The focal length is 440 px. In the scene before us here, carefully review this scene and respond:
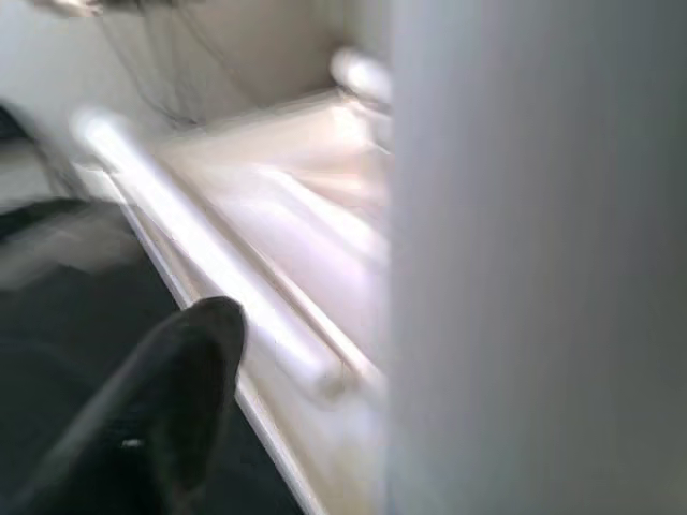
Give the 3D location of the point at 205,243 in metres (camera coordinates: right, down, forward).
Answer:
(-0.089, -0.007, 0.282)

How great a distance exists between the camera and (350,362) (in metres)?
0.217

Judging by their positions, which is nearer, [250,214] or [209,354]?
[209,354]

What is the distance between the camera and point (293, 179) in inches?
15.81

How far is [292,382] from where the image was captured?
21.8cm

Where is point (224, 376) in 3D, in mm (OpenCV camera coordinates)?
(-22, 23, 81)

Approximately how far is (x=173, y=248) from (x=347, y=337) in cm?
15.2

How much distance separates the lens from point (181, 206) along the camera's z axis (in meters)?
0.308

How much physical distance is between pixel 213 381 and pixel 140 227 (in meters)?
0.299

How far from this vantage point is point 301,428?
0.206m

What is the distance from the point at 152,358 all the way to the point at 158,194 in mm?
281

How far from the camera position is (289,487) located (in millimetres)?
192

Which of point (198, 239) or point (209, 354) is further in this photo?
point (198, 239)

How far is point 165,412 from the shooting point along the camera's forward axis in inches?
2.56

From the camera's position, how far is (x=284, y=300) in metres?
0.250

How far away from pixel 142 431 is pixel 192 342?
0.058 ft

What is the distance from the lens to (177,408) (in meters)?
0.067

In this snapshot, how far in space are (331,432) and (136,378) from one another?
5.92 inches

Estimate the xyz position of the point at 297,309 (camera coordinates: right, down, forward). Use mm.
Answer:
(-26, 31, 246)
